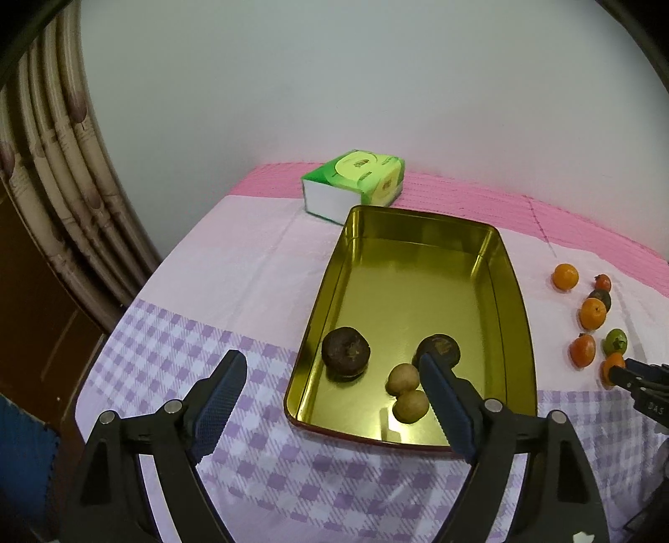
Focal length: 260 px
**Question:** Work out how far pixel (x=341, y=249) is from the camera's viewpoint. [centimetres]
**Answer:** Roughly 25.6 cm from the viewpoint.

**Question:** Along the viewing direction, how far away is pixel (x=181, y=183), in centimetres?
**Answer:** 62.3 cm from the camera.

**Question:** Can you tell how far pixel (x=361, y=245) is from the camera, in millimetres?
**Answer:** The depth is 305 mm.

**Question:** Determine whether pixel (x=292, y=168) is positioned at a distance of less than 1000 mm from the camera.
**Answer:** yep

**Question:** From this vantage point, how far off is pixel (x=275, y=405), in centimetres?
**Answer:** It's roughly 18.9 cm from the lens.

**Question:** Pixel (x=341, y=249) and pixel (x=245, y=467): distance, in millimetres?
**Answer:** I get 219 mm.

